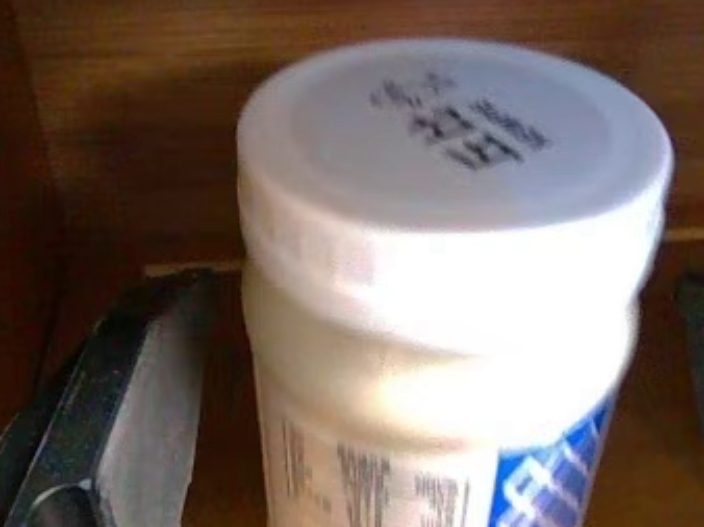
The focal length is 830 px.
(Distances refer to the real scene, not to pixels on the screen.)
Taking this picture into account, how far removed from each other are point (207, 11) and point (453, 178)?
13.4cm

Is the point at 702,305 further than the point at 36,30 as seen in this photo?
No

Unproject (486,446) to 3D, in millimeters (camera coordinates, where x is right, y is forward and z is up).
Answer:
(17, 101, -23)

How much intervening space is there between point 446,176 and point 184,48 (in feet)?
0.450

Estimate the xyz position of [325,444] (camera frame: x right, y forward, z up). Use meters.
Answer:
(-0.003, 0.107, -0.024)

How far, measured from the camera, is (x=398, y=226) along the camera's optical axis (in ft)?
0.280

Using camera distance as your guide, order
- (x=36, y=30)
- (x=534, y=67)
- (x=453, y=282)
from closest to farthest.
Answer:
1. (x=453, y=282)
2. (x=534, y=67)
3. (x=36, y=30)

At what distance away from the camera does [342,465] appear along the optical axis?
10.8cm

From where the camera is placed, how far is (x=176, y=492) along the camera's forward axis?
90mm

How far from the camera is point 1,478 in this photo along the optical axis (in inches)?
2.80

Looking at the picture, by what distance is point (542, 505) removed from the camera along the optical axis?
0.112 meters

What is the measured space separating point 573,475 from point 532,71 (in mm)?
58

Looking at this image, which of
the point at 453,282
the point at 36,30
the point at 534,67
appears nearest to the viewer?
the point at 453,282

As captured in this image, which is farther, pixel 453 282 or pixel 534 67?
pixel 534 67

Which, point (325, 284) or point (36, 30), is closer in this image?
point (325, 284)

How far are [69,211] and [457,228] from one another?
176mm

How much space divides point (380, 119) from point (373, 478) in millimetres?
46

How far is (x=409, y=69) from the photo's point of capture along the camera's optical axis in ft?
0.380

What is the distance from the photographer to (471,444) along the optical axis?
100 mm

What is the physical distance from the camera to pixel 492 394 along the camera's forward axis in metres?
0.097

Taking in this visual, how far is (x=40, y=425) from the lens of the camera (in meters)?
0.075

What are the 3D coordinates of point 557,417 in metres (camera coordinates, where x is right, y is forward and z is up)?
(0.026, 0.103, -0.019)
